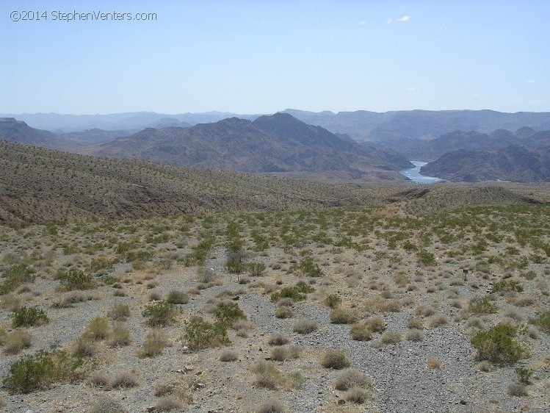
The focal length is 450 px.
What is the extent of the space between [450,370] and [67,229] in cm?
3141

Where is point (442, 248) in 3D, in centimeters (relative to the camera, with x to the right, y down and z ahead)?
(980, 243, 2616)

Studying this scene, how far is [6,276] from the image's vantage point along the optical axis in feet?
61.5

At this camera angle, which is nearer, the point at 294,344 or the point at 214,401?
the point at 214,401

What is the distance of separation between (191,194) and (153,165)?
78.9 ft

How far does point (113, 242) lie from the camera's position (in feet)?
91.9

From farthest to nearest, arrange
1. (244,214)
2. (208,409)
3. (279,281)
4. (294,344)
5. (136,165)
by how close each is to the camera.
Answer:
(136,165)
(244,214)
(279,281)
(294,344)
(208,409)

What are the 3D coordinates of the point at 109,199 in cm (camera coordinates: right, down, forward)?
(-1840, -77, 4980)

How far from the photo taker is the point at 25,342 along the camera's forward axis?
37.5 ft

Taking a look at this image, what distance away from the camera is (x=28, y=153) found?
63217mm

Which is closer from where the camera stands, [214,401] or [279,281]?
[214,401]

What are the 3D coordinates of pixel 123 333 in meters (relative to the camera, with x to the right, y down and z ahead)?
(-4.01, 3.36, 11.85)

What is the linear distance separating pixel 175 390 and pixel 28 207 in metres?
39.4

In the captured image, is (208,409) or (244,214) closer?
(208,409)

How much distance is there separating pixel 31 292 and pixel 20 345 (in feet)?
20.0

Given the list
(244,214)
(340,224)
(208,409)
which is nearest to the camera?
(208,409)

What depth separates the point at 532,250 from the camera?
81.9 ft

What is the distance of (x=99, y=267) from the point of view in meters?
20.7

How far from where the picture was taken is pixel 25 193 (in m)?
44.6

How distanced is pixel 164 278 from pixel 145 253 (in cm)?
477

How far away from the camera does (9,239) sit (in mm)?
29014

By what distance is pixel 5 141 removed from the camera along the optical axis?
6772 cm

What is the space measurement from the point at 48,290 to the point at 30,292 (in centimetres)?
64
